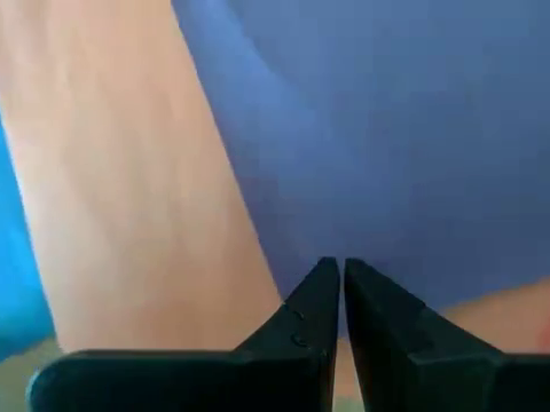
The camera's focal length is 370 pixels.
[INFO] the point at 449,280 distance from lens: 4.4 inches
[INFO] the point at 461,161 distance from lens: 4.2 inches
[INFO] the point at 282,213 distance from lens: 4.7 inches
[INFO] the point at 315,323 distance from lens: 2.6 inches
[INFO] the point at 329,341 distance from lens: 2.5 inches
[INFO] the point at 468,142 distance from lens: 4.1 inches
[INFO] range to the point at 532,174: 4.1 inches
